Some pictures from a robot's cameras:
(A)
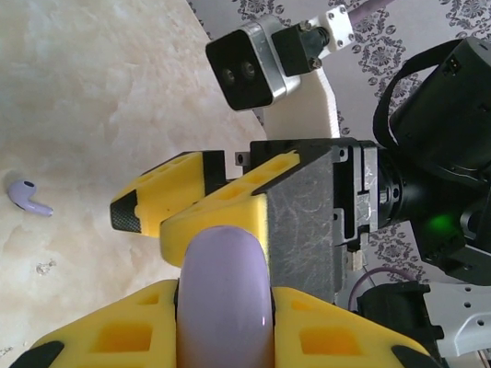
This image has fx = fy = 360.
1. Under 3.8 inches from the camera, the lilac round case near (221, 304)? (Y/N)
Y
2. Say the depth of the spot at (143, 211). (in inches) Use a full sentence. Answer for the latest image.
The photo places the spot at (143, 211) at a depth of 7.5 inches.
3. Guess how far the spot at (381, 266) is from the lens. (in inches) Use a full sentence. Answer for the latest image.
The camera depth at the spot at (381, 266) is 29.9 inches.
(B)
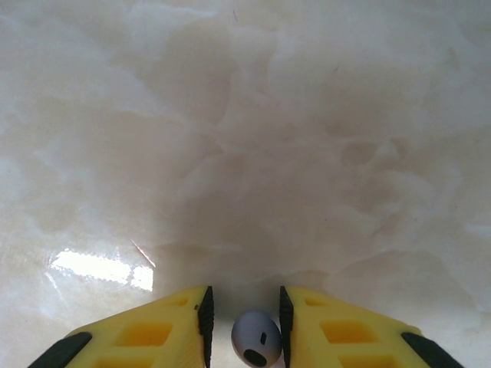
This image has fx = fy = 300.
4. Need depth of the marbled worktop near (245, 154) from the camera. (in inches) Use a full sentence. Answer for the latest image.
The marbled worktop near (245, 154) is at a depth of 3.3 inches.
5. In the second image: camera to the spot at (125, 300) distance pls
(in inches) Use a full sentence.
The spot at (125, 300) is at a depth of 3.7 inches.
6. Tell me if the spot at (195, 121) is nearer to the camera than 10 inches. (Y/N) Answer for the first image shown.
N
